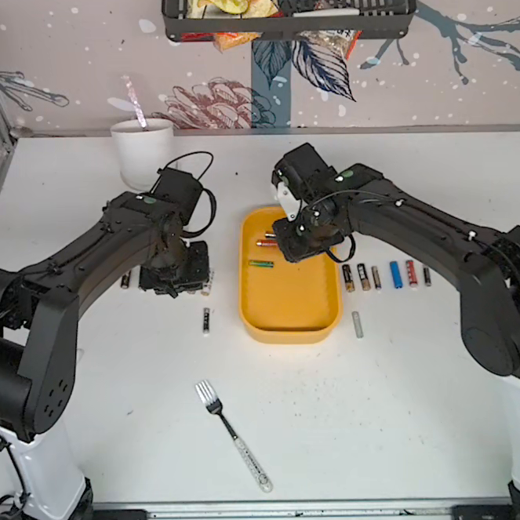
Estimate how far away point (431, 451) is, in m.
0.827
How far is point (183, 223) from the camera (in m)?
0.801
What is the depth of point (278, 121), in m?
1.268
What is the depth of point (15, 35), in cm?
111.0
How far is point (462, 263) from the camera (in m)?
0.569
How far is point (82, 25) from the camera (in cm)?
109.9
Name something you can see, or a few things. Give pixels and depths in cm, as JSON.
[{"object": "silver metal fork", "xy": [209, 399], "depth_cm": 87.0}]
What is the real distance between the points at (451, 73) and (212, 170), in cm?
61.4
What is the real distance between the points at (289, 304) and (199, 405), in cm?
21.5
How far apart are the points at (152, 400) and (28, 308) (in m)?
0.405
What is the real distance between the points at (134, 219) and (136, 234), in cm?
2.7
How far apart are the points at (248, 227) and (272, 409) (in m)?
0.299
